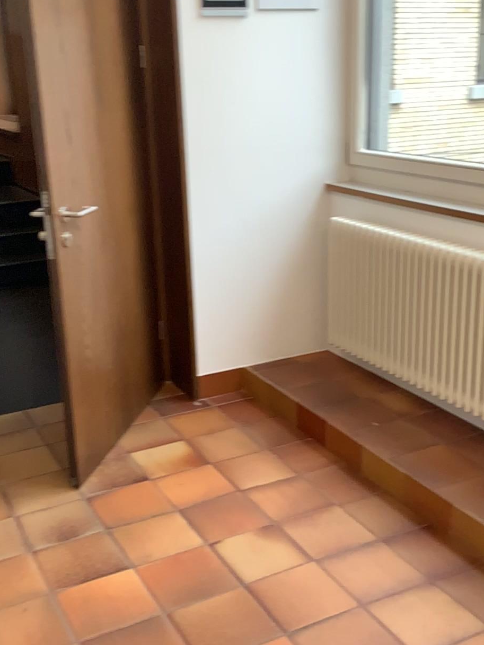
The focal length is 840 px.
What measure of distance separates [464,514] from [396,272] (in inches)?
42.9

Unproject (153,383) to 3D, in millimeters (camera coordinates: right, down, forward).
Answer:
(-412, 283, 3943)

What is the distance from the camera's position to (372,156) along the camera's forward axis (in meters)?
3.73

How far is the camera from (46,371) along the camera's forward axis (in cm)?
409

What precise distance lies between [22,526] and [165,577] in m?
0.60

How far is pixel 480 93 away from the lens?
169 inches

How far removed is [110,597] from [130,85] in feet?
7.27

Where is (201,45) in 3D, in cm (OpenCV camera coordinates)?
(-17, -114, 346)

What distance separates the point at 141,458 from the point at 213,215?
1.10m

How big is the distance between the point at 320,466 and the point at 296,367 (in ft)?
2.53

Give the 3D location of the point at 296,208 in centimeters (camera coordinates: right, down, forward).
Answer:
(25, -53, 389)

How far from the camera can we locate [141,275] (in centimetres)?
386

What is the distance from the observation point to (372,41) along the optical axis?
12.5ft

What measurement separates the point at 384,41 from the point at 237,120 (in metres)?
0.82

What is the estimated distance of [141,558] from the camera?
8.71ft

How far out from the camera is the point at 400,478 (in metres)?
2.90

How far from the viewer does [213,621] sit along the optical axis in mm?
2342

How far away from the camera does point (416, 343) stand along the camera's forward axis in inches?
130
